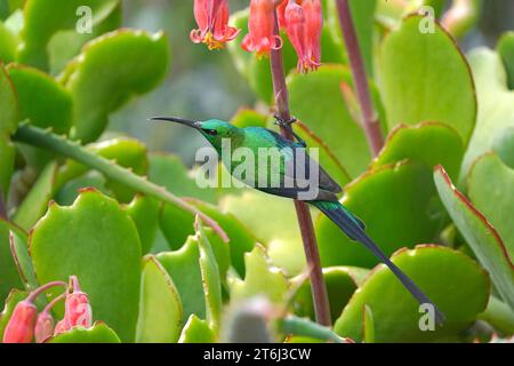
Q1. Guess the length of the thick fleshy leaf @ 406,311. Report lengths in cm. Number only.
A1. 11.2

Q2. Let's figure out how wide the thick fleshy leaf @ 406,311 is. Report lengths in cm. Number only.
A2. 6.6

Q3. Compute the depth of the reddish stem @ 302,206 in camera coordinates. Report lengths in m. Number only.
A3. 0.927

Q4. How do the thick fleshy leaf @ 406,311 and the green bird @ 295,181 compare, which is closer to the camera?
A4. green bird

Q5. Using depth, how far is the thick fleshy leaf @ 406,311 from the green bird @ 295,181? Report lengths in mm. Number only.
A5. 202

